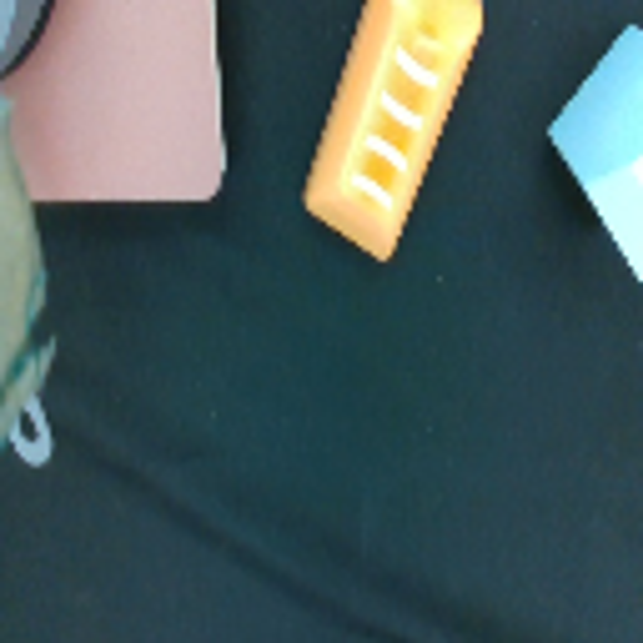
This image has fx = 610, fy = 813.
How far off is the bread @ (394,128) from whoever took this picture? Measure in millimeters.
That's 274 mm.
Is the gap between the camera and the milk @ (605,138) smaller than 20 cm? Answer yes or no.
No.
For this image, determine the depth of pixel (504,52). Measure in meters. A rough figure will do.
Looks like 0.29 m.
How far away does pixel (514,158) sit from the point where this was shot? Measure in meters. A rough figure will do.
Looks like 0.30 m.
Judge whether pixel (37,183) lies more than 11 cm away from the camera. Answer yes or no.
Yes.
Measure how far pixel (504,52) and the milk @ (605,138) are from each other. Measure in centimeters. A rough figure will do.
About 5 cm apart.
